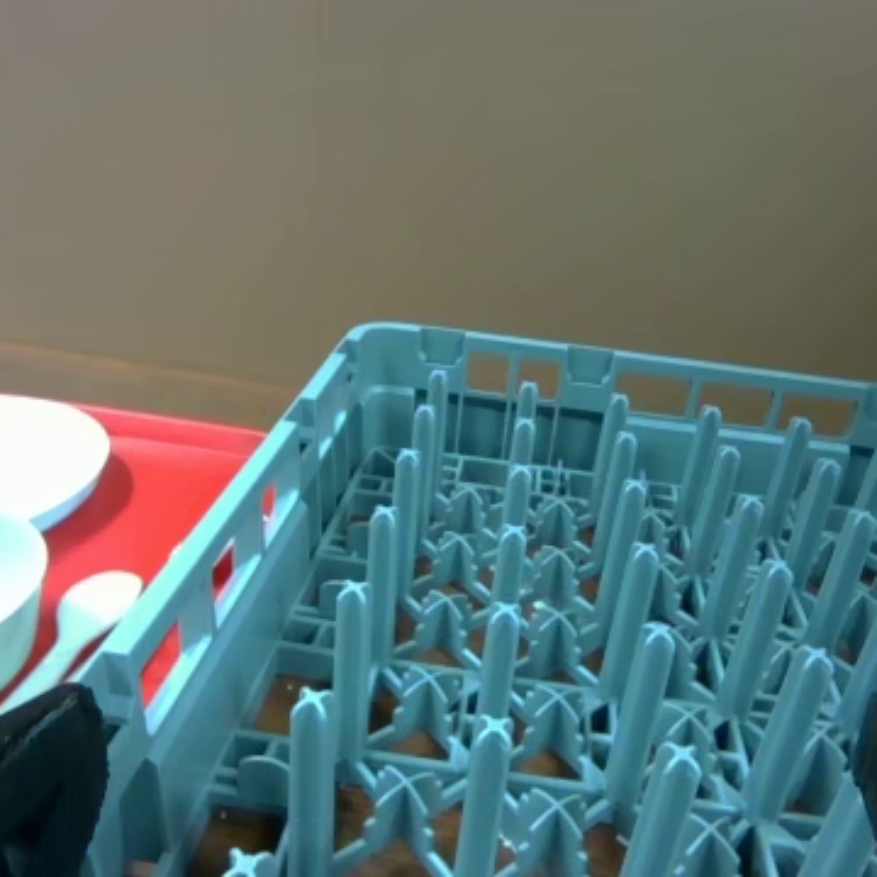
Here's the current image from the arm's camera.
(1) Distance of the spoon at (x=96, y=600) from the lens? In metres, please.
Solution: approximately 0.375 meters
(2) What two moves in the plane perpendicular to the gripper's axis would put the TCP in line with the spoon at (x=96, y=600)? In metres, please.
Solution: left 0.186 meters, down 0.156 meters
